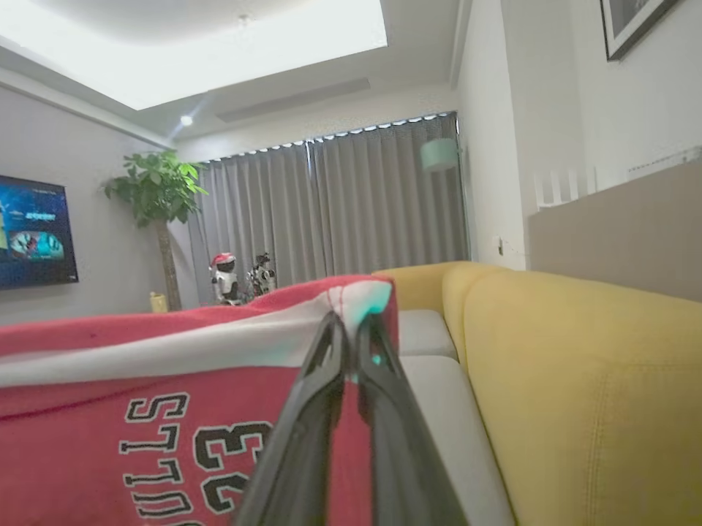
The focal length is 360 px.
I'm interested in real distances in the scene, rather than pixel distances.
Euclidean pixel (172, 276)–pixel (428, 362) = 290 cm
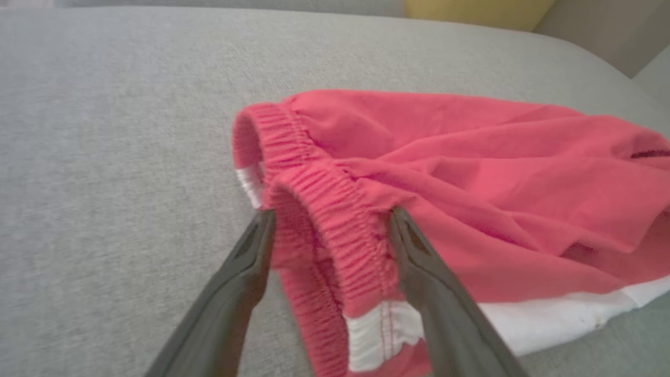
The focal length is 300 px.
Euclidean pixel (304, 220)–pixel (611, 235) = 16 cm
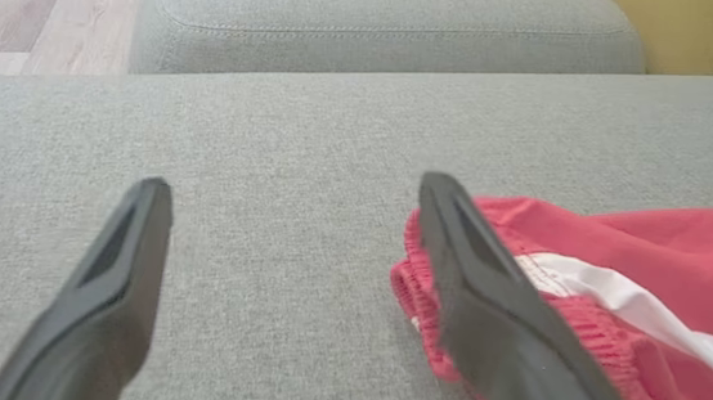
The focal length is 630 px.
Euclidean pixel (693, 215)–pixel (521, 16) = 43 cm
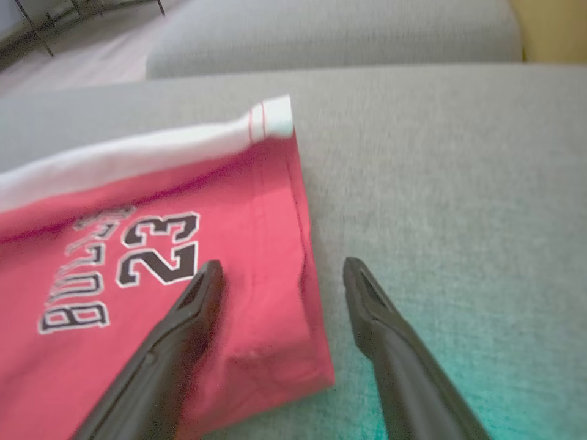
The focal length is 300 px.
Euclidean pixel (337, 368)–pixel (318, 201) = 7 cm
